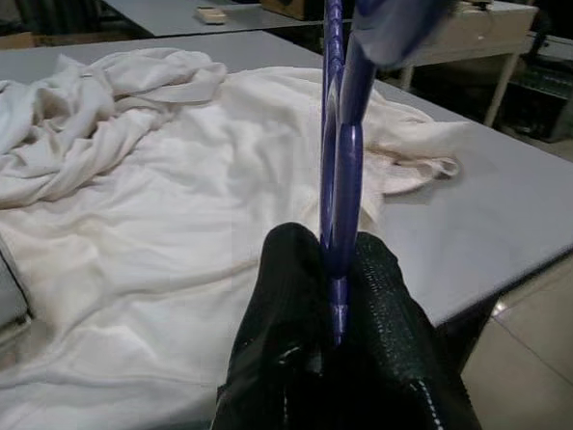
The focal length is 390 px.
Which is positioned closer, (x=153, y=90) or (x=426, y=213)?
(x=426, y=213)

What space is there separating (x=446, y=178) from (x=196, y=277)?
0.797ft

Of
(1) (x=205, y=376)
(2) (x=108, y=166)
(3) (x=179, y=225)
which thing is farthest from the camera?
(2) (x=108, y=166)

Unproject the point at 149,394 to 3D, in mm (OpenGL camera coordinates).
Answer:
(-61, -80, -174)

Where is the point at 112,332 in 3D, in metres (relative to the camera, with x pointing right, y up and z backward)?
(-0.086, -0.058, -0.194)

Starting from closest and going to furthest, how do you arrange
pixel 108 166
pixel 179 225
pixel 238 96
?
pixel 179 225, pixel 108 166, pixel 238 96

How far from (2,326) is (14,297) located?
0.014 metres

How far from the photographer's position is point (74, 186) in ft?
0.934

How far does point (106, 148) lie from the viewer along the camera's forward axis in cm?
30.6

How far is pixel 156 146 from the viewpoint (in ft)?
1.153

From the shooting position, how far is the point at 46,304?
0.204 m

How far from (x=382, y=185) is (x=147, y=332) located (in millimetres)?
205

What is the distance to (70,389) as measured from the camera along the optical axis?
0.562 feet

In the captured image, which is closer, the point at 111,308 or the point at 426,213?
the point at 111,308

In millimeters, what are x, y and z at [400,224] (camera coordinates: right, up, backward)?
(87, -7, -292)

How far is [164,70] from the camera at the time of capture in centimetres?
38.8

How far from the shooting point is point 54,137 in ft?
0.969

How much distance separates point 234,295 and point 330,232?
0.155m

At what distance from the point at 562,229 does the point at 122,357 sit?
1.051ft

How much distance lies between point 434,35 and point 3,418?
0.677 ft

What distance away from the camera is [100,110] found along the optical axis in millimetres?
320

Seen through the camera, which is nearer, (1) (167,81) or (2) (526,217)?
(2) (526,217)

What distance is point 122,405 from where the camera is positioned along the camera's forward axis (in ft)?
0.556
